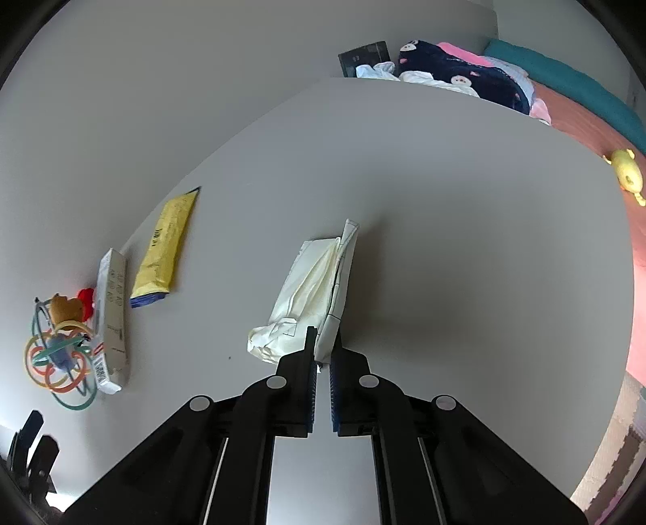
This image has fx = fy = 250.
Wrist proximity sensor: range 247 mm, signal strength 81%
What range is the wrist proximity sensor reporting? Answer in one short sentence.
The wrist proximity sensor reports a range of 247 mm.

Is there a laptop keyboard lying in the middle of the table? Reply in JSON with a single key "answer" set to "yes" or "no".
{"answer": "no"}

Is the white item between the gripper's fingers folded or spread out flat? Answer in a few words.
Folded

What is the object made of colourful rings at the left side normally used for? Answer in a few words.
Playing with

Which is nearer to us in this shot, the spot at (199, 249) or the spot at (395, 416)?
spot at (395, 416)

